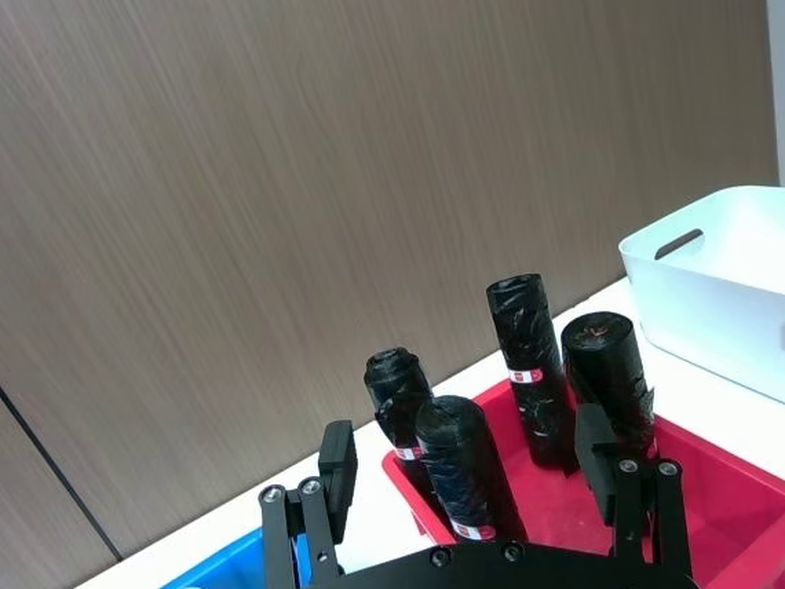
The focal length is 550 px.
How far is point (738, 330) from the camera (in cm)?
45.7
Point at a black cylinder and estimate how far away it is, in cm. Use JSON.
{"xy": [460, 453], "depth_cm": 29.2}
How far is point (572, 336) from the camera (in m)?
0.346
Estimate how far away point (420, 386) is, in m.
0.392
